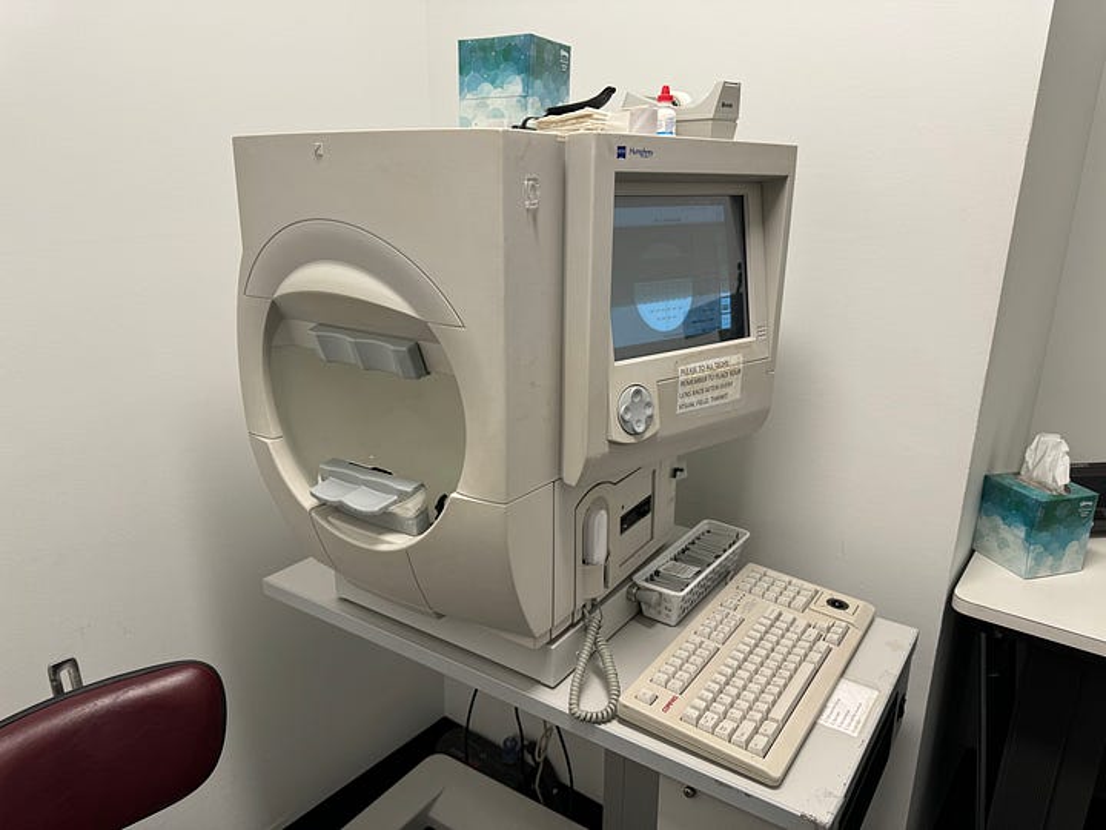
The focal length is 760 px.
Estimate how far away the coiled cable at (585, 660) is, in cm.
97.4
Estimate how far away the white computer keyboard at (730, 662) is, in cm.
97.3
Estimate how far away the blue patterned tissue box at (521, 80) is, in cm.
100.4
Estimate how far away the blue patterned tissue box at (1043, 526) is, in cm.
122.9
